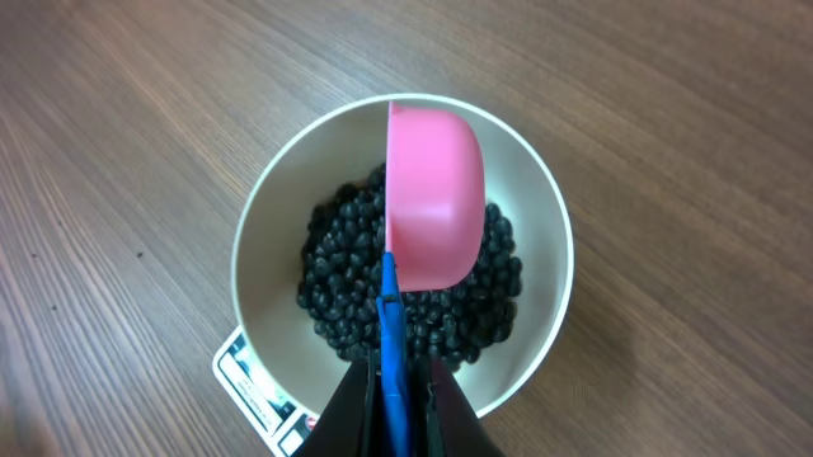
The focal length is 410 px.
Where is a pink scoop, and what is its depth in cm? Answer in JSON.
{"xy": [436, 182], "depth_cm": 13.3}
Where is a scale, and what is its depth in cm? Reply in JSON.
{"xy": [281, 420], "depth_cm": 27.3}
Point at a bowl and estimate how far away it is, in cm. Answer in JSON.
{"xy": [332, 154], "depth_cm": 24.3}
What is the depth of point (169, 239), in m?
0.353
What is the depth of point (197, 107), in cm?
38.4
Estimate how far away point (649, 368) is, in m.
0.248
